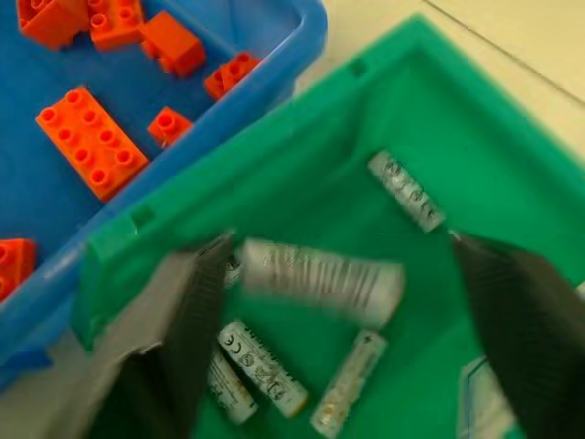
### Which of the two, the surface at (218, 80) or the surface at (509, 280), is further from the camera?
The surface at (218, 80)

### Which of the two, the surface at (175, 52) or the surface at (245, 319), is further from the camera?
The surface at (175, 52)

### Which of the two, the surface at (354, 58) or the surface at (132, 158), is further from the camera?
The surface at (132, 158)

